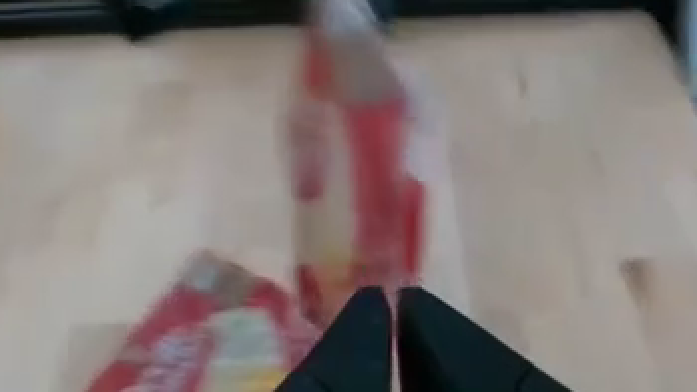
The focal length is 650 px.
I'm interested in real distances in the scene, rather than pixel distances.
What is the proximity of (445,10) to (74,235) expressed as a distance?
342 mm

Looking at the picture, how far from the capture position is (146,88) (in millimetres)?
505

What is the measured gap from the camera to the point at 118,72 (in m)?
0.520

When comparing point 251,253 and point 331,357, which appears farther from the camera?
point 251,253

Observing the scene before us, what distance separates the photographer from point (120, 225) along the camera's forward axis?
1.375ft

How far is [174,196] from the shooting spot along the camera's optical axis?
434 mm

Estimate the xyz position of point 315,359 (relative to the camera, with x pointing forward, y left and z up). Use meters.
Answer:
(0.078, 0.004, -0.020)

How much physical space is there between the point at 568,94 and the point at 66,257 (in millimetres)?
369

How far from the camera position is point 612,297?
372 millimetres

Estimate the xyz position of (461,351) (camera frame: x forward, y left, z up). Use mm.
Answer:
(80, -14, -19)

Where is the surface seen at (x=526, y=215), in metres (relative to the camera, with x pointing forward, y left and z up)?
(0.411, -0.112, -0.013)

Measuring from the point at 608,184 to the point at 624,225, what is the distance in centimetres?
3.4

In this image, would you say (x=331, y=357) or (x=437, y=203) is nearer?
(x=331, y=357)

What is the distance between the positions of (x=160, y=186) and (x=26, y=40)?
229mm

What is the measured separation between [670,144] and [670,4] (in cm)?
14.8

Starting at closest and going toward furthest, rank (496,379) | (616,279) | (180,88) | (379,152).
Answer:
(496,379) → (379,152) → (616,279) → (180,88)

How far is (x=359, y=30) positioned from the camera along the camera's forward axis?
0.189m

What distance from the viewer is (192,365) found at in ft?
1.114

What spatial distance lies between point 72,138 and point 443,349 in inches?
17.86

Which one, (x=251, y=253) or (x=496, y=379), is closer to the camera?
(x=496, y=379)

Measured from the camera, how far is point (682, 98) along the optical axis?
1.553 ft

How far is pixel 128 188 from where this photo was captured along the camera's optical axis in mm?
439

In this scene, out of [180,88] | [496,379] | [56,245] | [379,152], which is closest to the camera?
[496,379]
